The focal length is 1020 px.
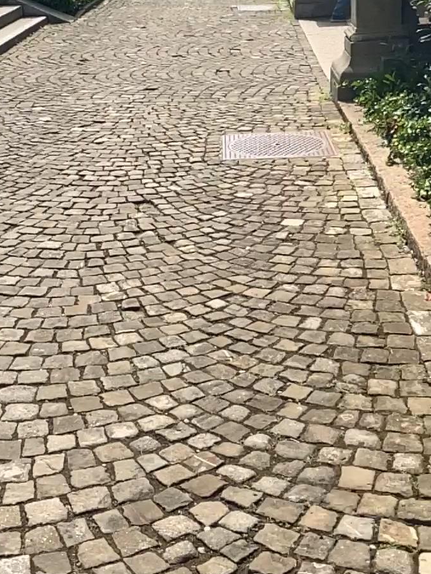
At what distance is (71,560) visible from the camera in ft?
7.72

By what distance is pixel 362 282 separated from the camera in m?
3.95

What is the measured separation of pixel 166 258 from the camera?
14.0 ft

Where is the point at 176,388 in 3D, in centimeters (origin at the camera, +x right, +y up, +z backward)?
(-12, -31, -318)

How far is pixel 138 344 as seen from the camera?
3.48 metres

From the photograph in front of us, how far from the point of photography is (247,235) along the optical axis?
4512mm

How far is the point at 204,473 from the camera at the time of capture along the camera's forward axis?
2703 mm

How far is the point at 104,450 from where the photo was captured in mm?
2826

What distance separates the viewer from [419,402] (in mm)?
3043

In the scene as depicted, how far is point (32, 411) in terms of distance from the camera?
9.98 ft

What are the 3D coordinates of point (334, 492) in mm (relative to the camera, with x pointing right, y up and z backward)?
(295, -515, -2605)
